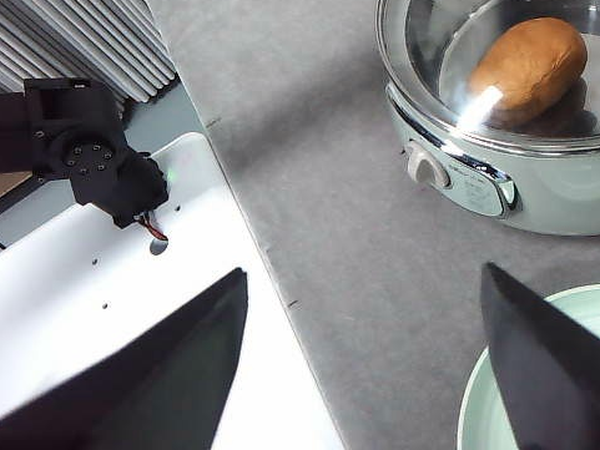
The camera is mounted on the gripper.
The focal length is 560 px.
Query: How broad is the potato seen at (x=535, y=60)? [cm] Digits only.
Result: 7
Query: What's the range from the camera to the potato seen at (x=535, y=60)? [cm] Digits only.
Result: 38
